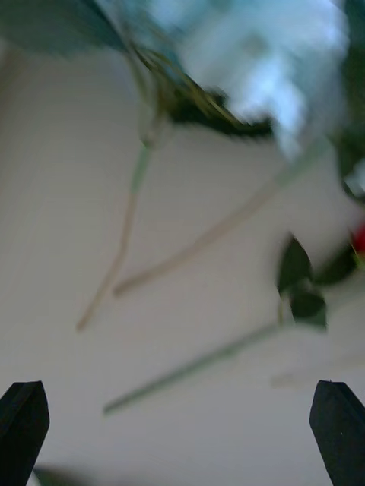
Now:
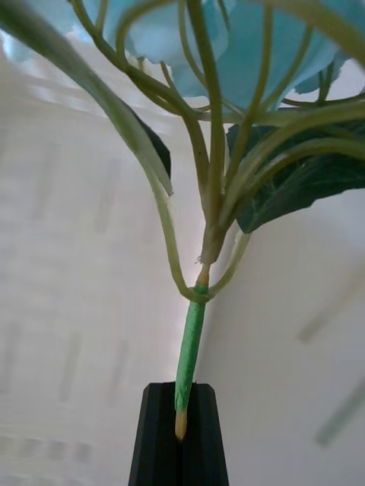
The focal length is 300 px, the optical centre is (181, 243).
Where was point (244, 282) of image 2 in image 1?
[45, 184]
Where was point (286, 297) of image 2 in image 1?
[107, 229]
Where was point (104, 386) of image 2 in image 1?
out of view
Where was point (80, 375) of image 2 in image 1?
out of view
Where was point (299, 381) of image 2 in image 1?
[99, 343]
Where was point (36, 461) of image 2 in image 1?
out of view
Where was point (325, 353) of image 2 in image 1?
[145, 321]
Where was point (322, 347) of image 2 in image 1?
[143, 313]
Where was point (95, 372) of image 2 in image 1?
out of view
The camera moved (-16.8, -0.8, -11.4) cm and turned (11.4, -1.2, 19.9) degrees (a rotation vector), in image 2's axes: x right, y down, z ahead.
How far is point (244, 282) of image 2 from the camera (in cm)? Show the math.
Same point in image 1: (45, 184)
Lens distortion: small
Corrected for the turn = (45, 184) rotated by (-11.4, 1.2, -19.9) degrees = (51, 291)
Disparity in x = 51 - 244 = -193 px
Pixels from centre = 51 - 181 = -130 px
Depth = (focal length * move right - pixels from centre * move ahead) / disparity = (300 * (-16.8) - (-130) * (-11.4)) / (-193) = (-5040 - 1482) / (-193) = -6522 / (-193) = 33.8 cm
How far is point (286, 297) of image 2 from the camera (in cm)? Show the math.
Same point in image 1: (107, 229)
Lens distortion: small
Corrected for the turn = (107, 229) rotated by (-11.4, 1.2, -19.9) degrees = (122, 313)
Disparity in x = 122 - 286 = -164 px
Pixels from centre = 122 - 181 = -59 px
Depth = (focal length * move right - pixels from centre * move ahead) / disparity = (300 * (-16.8) - (-59) * (-11.4)) / (-164) = (-5040 - 672.6) / (-164) = -5712.6 / (-164) = 34.8 cm
